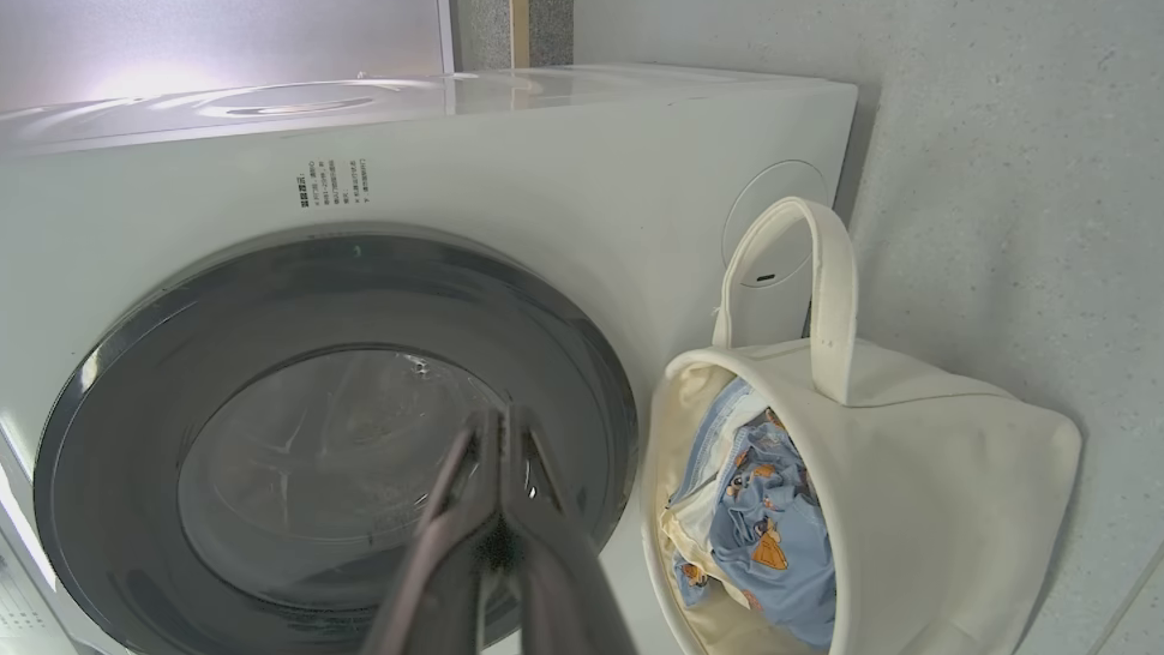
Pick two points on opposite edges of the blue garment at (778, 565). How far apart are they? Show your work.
True size ≈ 16.4 cm
Endpoints: (735, 437), (803, 640)
Apparent size = √((803 − 735)² + (640 − 437)²) = 214 px
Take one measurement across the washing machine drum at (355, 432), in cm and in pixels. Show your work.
True size ≈ 45.2 cm
Endpoints: (69, 590), (579, 310)
Apparent size = √((579 − 69)² + (590 − 310)²) = 582 px
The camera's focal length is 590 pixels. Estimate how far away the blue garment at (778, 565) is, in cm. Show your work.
Distance = focal length × true size / apparent size = 590 × 16.4 / 214 = 45.2 cm
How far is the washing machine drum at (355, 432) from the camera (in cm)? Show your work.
Distance = focal length × true size / apparent size = 590 × 45.2 / 582 = 45.8 cm
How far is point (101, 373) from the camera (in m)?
0.37
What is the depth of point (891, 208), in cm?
49.9
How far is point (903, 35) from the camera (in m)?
0.47
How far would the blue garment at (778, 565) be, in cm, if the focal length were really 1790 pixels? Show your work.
Distance = focal length × true size / apparent size = 1790 × 16.4 / 214 = 137.2 cm
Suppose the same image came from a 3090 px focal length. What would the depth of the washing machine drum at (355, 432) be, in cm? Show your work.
Distance = focal length × true size / apparent size = 3090 × 45.2 / 582 = 240.0 cm
